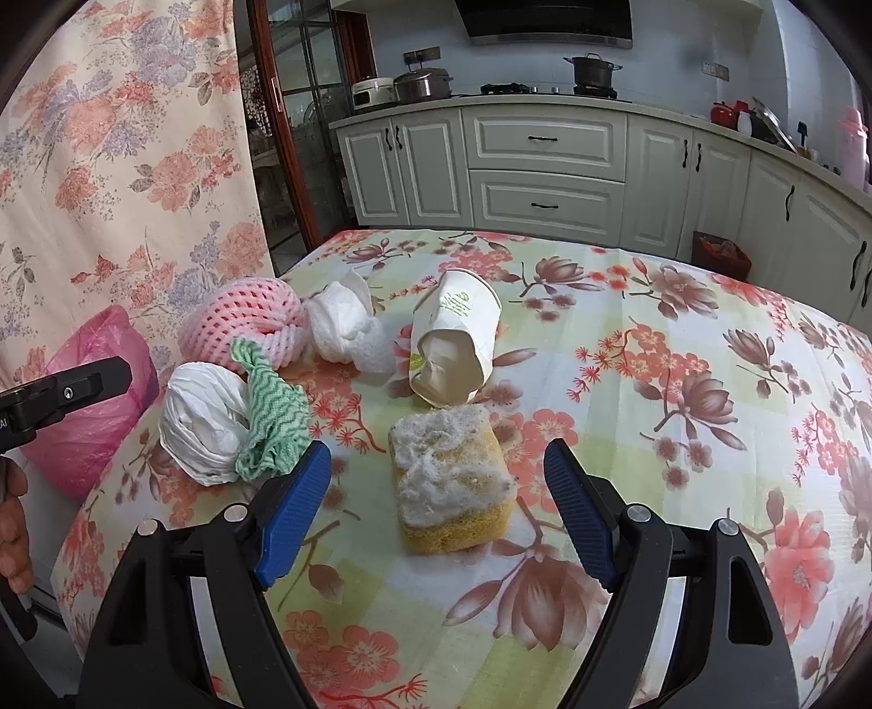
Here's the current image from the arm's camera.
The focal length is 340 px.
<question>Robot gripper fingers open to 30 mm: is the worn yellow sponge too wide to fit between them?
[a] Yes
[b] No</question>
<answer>a</answer>
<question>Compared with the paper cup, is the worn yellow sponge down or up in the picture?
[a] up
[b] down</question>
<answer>b</answer>
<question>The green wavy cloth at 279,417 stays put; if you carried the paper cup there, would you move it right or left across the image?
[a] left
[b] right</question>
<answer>a</answer>
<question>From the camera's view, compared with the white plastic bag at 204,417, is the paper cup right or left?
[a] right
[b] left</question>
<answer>a</answer>
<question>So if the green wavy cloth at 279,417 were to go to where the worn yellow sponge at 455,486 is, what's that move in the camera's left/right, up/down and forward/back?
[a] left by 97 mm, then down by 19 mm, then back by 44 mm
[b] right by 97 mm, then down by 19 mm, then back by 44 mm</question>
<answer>b</answer>
